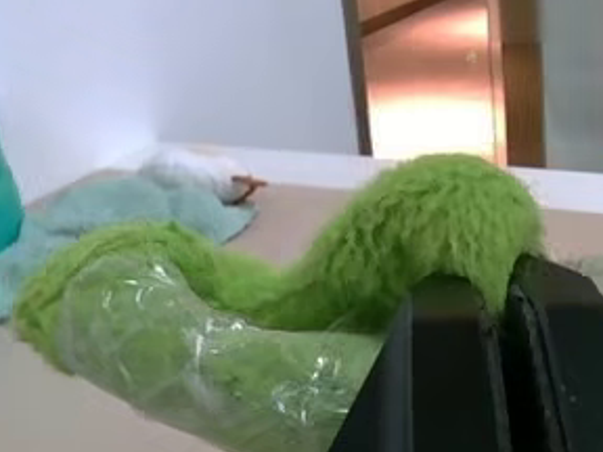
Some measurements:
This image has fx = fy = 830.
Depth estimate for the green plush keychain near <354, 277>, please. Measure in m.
Approx. 0.108 m.
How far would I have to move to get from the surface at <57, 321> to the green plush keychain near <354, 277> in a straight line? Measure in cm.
Approx. 4.4 cm.
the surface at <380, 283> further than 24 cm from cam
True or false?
False.
